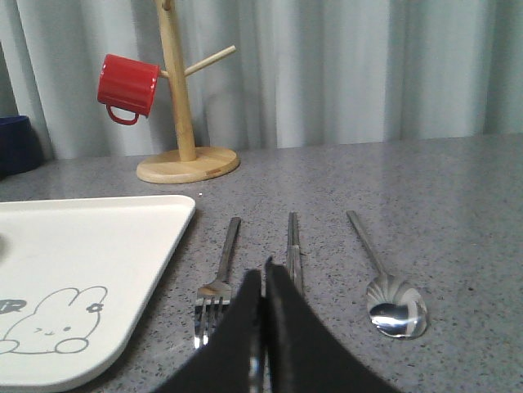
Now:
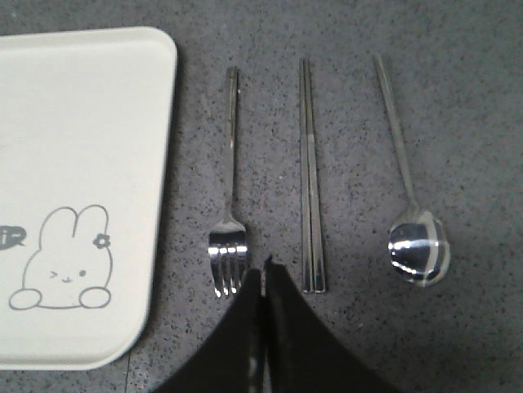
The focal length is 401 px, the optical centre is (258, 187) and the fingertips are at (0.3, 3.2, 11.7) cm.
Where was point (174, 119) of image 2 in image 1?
[183, 240]
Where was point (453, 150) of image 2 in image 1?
[418, 256]
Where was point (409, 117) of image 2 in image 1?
[378, 240]
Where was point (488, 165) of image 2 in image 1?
[451, 264]
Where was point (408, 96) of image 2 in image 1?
[375, 230]
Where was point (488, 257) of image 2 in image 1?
[465, 318]
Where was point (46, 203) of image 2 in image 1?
[55, 285]
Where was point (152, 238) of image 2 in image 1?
[141, 303]
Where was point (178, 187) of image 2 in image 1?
[176, 277]
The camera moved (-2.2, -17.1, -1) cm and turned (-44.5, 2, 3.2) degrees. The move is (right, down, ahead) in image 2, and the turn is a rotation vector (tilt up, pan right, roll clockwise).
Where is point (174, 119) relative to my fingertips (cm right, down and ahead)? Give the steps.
Match in image 1: (183, 240)
Lens distortion: small
Without the rotation = (183, 240) rotated by (44.5, -2, -3.2) degrees = (141, -109)
Parallax in y = -109 − 119 = -228 px
Pixels from centre = -109 − 187 = -296 px
Depth = (focal length × move down − pixels from centre × move ahead) / parallax = (401 × (-17.1) − (-296) × (-1)) / (-228) = (-6857.1 − 296) / (-228) = -7153.1 / (-228) = 31.4 cm
Right of the camera = (x − centre x) × depth / focal length = (174 − 258) × 31.4 / 401 = -6.6 cm
Down from the camera = (y − centre y) × depth / focal length = (119 − 187) × 31.4 / 401 = -5.3 cm
Offset = (right, down, depth) − fingertips = (-6.6, -5.3, 31.4) − (0.3, 3.2, 11.7) = (-6.9, -8.5, 19.7) cm
Between the fingers? no
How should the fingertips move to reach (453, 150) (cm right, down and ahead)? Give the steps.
Match in image 1: (418, 256)
Lens distortion: small
Without the rotation = (418, 256) rotated by (44.5, -2, -3.2) degrees = (427, -101)
Parallax in y = -101 − 150 = -251 px
Pixels from centre = -101 − 187 = -288 px
Depth = (focal length × move down − pixels from centre × move ahead) / parallax = (401 × (-17.1) − (-288) × (-1)) / (-251) = (-6857.1 − 288) / (-251) = -7145.1 / (-251) = 28.5 cm
Right of the camera ≈ 13.7 cm
Down from the camera ≈ -2.6 cm
Offset = (right, down, depth) − fingertips = (13.7, -2.6, 28.5) − (0.3, 3.2, 11.7) = (13.4, -5.8, 16.8) cm
Between the fingers? no
